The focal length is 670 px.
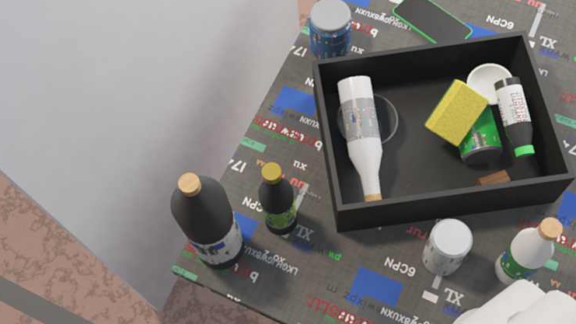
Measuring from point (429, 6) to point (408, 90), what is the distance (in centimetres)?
20.8

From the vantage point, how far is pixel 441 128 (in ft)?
3.917

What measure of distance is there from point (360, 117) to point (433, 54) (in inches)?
7.89

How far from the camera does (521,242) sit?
41.20 inches

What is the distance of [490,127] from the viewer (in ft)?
4.013

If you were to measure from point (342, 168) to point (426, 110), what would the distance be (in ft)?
0.681

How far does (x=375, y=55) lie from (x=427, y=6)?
254mm

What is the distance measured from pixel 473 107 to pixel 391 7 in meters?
0.353

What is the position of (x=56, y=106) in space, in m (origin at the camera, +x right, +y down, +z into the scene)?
(-0.384, -0.093, 1.103)

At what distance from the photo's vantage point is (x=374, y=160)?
1198 millimetres

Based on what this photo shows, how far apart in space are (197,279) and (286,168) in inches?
10.53

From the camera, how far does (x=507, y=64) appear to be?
1334 mm

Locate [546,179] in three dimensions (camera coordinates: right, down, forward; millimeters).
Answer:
(432, 28, 1126)

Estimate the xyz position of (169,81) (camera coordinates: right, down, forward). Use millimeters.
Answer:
(-260, -178, 1469)

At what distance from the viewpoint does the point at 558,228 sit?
976mm

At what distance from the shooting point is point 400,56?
125.7cm

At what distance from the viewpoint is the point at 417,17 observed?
1.407m

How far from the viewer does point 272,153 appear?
1307 mm
